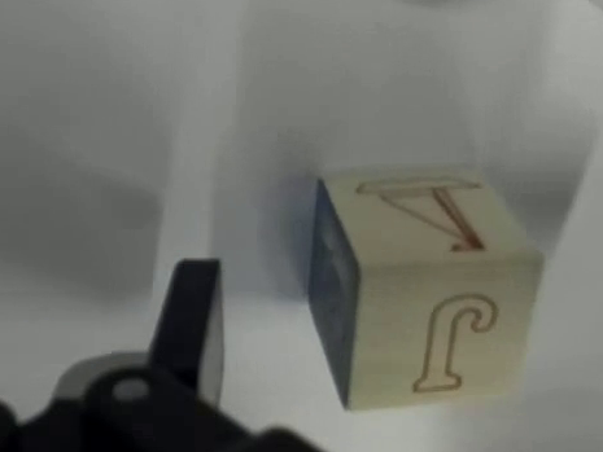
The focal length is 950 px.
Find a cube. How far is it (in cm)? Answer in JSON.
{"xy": [428, 262], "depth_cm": 14.5}
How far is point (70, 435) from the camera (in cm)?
11.4
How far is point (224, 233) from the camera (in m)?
0.172
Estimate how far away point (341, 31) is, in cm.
15.7
